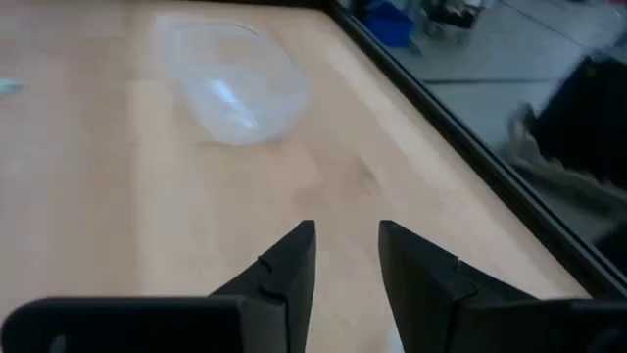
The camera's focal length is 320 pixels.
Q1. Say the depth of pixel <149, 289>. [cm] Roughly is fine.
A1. 18 centimeters

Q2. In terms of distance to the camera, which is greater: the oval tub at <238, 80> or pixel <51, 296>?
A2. the oval tub at <238, 80>

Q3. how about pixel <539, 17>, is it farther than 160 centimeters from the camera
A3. yes

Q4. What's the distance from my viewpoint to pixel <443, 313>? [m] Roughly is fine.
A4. 0.06 meters

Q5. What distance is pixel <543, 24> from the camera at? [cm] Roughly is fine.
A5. 365 centimeters

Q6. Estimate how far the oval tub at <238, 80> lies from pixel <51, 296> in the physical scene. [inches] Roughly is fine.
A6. 10 inches

